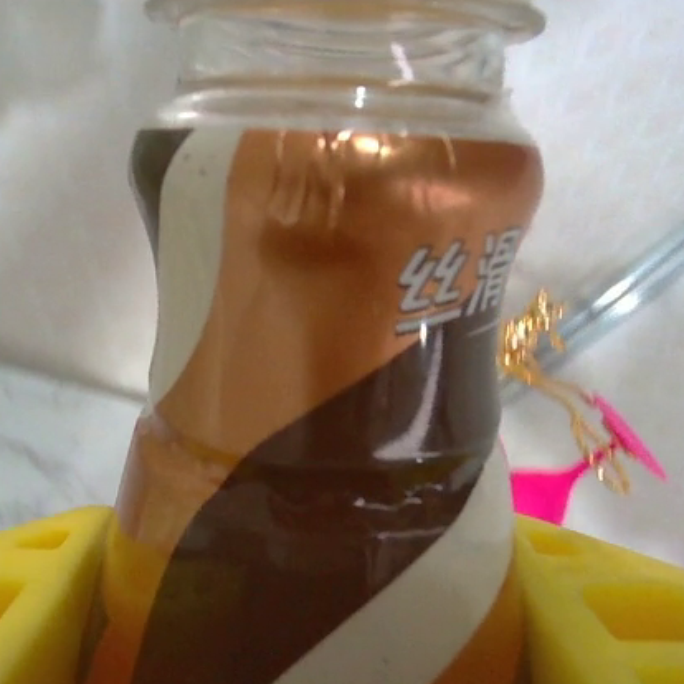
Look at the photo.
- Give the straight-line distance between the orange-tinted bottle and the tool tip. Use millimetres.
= 32
